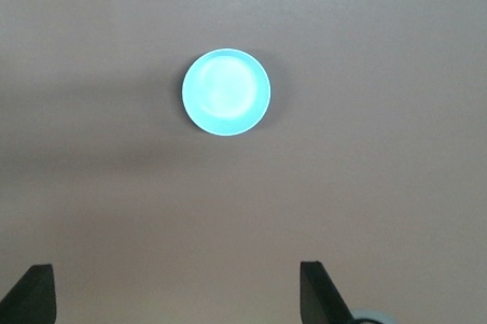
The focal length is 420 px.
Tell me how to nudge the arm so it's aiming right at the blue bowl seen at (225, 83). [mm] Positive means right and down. [44, -58]
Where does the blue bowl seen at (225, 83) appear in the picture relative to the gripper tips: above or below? above
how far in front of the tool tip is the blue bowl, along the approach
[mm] 443
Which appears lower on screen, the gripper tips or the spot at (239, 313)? the spot at (239, 313)
